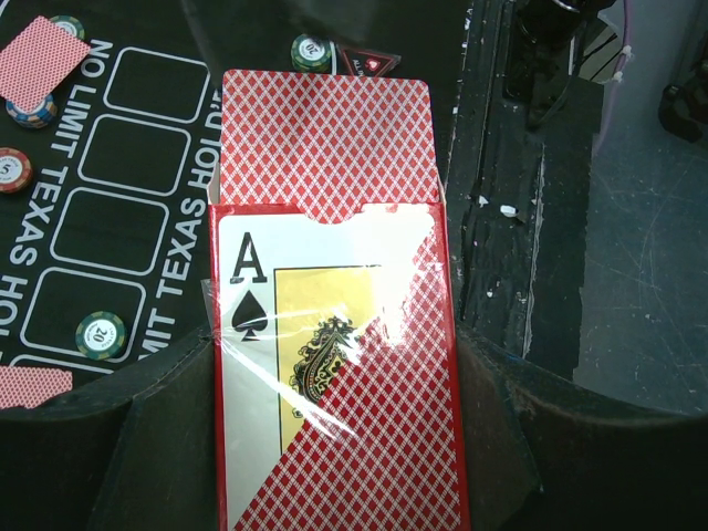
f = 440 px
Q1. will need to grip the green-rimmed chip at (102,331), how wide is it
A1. ~4.1 centimeters.

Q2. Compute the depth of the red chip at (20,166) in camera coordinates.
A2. ~38.4 centimeters.

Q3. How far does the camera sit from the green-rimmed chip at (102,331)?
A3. ~36.4 centimeters.

